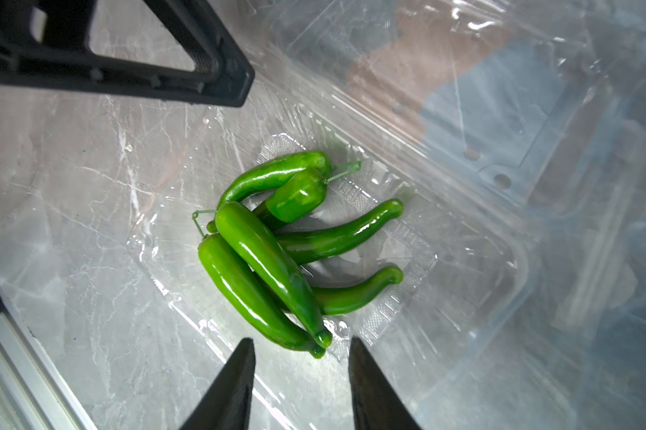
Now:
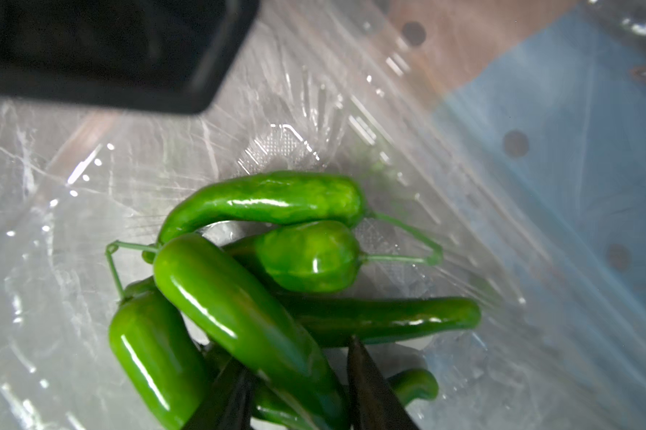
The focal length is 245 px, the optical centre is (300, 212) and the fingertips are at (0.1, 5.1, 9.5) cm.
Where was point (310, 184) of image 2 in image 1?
[296, 156]
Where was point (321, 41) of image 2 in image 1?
[296, 87]
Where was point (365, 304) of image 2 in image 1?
[341, 226]
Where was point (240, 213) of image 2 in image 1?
[261, 184]
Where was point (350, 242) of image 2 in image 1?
[318, 175]
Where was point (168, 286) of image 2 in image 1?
[222, 228]
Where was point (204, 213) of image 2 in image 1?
[241, 189]
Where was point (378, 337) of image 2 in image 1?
[349, 243]
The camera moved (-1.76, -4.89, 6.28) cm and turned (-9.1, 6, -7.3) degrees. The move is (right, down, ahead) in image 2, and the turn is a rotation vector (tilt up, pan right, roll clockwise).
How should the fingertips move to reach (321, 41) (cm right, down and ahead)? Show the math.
Match in image 1: (296, 87)
Lens distortion: small
Without the rotation = (296, 87) rotated by (9.1, -6, 7.3) degrees = (289, 31)
Shift in x = 289 - 321 = -32 px
Pixels from centre = 289 - 300 = -11 px
Depth = (focal length · move right - pixels from centre · move ahead) / shift = (245 · (-1.76) - (-11) · 6.28) / (-32) = (-431.2 - (-69.08)) / (-32) = -362.12 / (-32) = 11.3 cm
Right of the camera ≈ 1.0 cm
Down from the camera ≈ -7.4 cm
Offset = (right, down, depth) - fingertips = (1.0, -7.4, 11.3) - (0.1, 5.1, 9.5) = (0.9, -12.5, 1.8) cm
Between the fingers? no
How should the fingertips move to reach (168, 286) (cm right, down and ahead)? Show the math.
Match in image 1: (222, 228)
Lens distortion: small
Without the rotation = (222, 228) rotated by (9.1, -6, 7.3) degrees = (193, 177)
Shift in y = 177 - 286 = -109 px
Pixels from centre = 177 - 212 = -35 px
Depth = (focal length · move down - pixels from centre · move ahead) / shift = (245 · (-4.89) - (-35) · 6.28) / (-109) = (-1198.05 - (-219.8)) / (-109) = -978.25 / (-109) = 9.0 cm
Right of the camera ≈ -4.8 cm
Down from the camera ≈ 2.5 cm
Offset = (right, down, depth) - fingertips = (-4.8, 2.5, 9.0) - (0.1, 5.1, 9.5) = (-4.9, -2.6, -0.5) cm
Between the fingers? no
